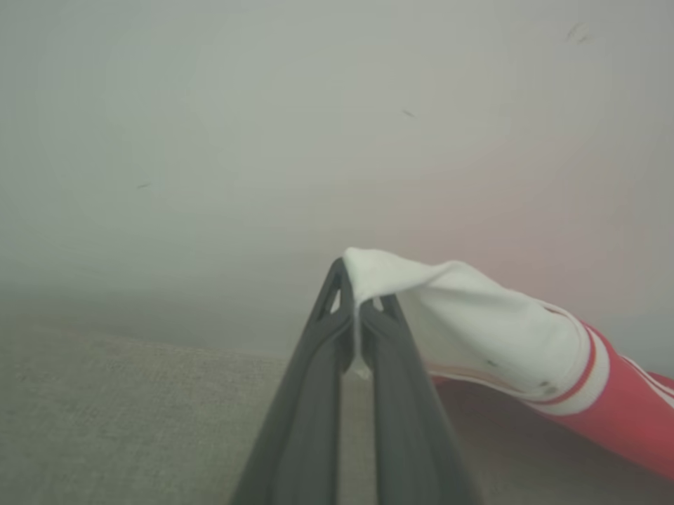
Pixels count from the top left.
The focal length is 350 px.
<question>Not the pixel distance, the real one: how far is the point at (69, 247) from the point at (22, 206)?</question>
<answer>5.5 centimeters.</answer>
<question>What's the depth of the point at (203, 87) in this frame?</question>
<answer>28.1 centimeters.</answer>
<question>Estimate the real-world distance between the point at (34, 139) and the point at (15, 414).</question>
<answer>24.4 centimeters.</answer>
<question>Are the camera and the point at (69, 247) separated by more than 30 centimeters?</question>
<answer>Yep.</answer>
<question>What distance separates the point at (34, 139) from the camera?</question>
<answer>31.9 centimeters.</answer>
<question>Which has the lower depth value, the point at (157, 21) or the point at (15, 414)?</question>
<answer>The point at (15, 414).</answer>
